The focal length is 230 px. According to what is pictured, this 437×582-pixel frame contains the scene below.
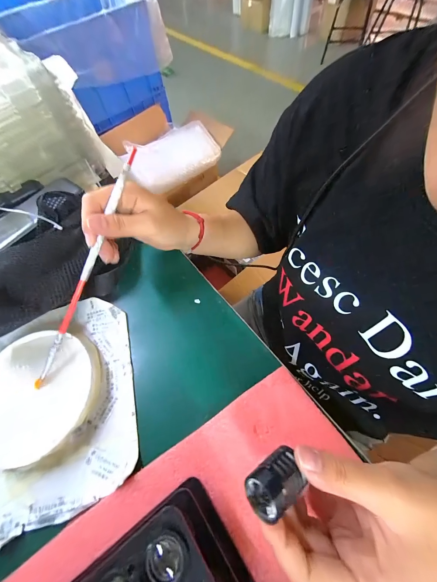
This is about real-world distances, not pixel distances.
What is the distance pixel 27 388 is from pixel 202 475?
19.1cm

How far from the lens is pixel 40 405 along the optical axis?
22.4cm

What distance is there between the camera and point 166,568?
122 millimetres

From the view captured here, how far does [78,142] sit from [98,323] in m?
0.277

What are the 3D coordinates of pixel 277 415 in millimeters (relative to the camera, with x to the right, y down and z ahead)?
(53, 113, 211)

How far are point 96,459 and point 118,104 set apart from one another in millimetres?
1297

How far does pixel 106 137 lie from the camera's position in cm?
106.3

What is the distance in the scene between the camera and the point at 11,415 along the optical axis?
22.2 centimetres

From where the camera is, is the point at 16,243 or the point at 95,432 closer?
the point at 95,432

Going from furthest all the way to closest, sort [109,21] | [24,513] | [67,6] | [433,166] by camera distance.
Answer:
[67,6]
[109,21]
[24,513]
[433,166]

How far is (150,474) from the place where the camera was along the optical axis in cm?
19.5

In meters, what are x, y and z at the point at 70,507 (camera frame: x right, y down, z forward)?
(-0.124, 0.182, 0.195)

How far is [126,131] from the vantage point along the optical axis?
1111mm

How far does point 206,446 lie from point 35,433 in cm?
15.6

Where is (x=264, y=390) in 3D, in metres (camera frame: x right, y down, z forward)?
(0.043, 0.093, 0.217)

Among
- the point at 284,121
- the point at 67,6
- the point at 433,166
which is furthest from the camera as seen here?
the point at 67,6

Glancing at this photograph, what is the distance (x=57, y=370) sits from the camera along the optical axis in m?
0.238

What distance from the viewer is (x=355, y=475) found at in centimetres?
13.2

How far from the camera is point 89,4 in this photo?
101.9cm

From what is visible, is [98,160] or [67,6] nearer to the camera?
[98,160]

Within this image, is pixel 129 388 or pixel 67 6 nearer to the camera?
pixel 129 388

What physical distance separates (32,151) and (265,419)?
1.446 ft
